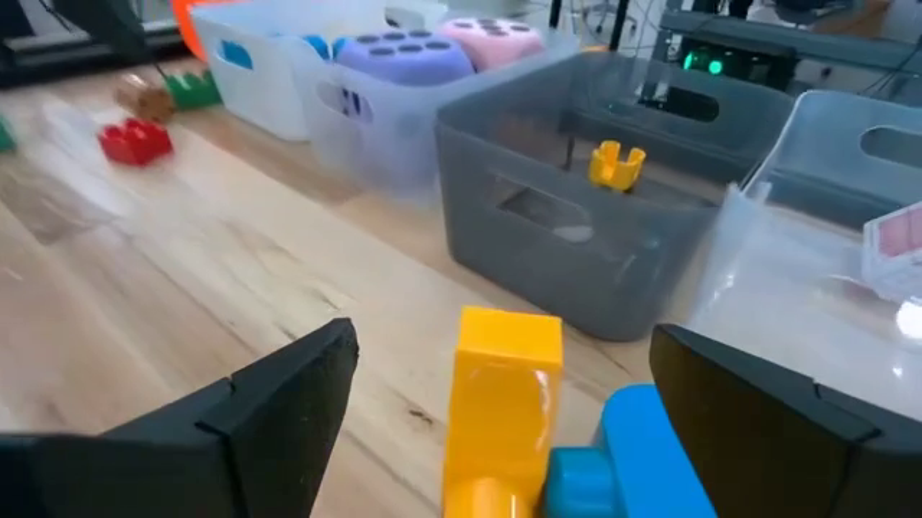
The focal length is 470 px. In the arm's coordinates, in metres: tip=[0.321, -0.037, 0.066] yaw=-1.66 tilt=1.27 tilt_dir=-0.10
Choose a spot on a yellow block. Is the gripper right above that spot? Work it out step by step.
Yellow block: pixel (510, 343)
Spot straight below the gripper: (492, 450)
Error right in the image ≈ 0.004 m
Error up in the image ≈ 0.020 m
Image right, in the arm's axes = (cos(yaw), sin(yaw)) = (cos(-1.66), sin(-1.66)) = (-0.089, -0.996)
Image up, in the arm's axes = (-sin(yaw), cos(yaw)) = (0.996, -0.089)
Move = error right × image right + error up × image up = 0.004 × (-0.089, -0.996) + 0.020 × (0.996, -0.089) = (0.020, -0.006) m
New position = tip + move = (0.321, -0.037) + (0.020, -0.006) = (0.341, -0.043) m
Distance to move = √(0.020² + (-0.006)²) = 0.021 m
Lined up (within 0.02 m)? 0.021 ≥ 0.02, so no
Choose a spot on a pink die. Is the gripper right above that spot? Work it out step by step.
Pink die: pixel (497, 42)
Spot straight below the gripper: (492, 450)
Error right in the image ≈ 0.015 m
Error up in the image ≈ 0.289 m
Image right, in the arm's axes = (cos(yaw), sin(yaw)) = (cos(-1.66), sin(-1.66)) = (-0.089, -0.996)
Image up, in the arm's axes = (-sin(yaw), cos(yaw)) = (0.996, -0.089)
Move = error right × image right + error up × image up = 0.015 × (-0.089, -0.996) + 0.289 × (0.996, -0.089) = (0.287, -0.041) m
New position = tip + move = (0.321, -0.037) + (0.287, -0.041) = (0.608, -0.078) m
Distance to move = √(0.287² + (-0.041)²) = 0.290 m
Lined up (within 0.02 m)? 0.290 ≥ 0.02, so no
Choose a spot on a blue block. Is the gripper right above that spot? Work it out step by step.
Blue block: pixel (625, 476)
Spot straight below the gripper: (492, 450)
Error right in the image ≈ 0.041 m
Error up in the image ≈ -0.003 m
Image right, in the arm's axes = (cos(yaw), sin(yaw)) = (cos(-1.66), sin(-1.66)) = (-0.089, -0.996)
Image up, in the arm's axes = (-sin(yaw), cos(yaw)) = (0.996, -0.089)
Move = error right × image right + error up × image up = 0.041 × (-0.089, -0.996) + (-0.003) × (0.996, -0.089) = (-0.007, -0.041) m
New position = tip + move = (0.321, -0.037) + (-0.007, -0.041) = (0.314, -0.078) m
Distance to move = √((-0.007)² + (-0.041)²) = 0.042 m
Lined up (within 0.02 m)? 0.042 ≥ 0.02, so no
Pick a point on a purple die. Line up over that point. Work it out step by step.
Purple die: pixel (411, 58)
Spot straight below the gripper: (492, 450)
Error right in the image ≈ -0.041 m
Error up in the image ≈ 0.224 m
Image right, in the arm's axes = (cos(yaw), sin(yaw)) = (cos(-1.66), sin(-1.66)) = (-0.089, -0.996)
Image up, in the arm's axes = (-sin(yaw), cos(yaw)) = (0.996, -0.089)
Move = error right × image right + error up × image up = -0.041 × (-0.089, -0.996) + 0.224 × (0.996, -0.089) = (0.227, 0.021) m
New position = tip + move = (0.321, -0.037) + (0.227, 0.021) = (0.548, -0.016) m
Distance to move = √(0.227² + 0.021²) = 0.228 m
Lined up already (within 0.02 m)? 0.228 ≥ 0.02, so no
